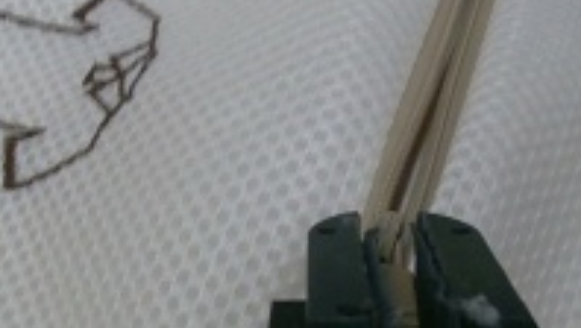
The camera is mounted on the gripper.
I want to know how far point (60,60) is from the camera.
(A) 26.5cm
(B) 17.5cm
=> B
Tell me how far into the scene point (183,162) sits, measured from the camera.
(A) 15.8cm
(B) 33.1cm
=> A
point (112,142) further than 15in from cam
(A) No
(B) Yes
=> A
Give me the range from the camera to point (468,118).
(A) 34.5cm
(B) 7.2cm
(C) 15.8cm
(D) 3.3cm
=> C
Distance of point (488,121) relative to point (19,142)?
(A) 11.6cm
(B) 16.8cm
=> A
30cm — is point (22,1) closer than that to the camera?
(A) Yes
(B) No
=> A
